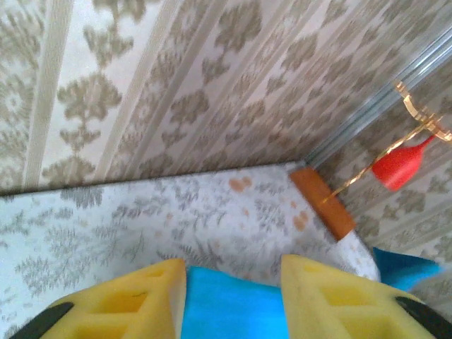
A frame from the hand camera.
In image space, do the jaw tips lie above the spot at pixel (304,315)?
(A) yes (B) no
(A) yes
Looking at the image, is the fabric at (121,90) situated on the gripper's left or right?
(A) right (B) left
(B) left
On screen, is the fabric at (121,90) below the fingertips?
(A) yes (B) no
(B) no
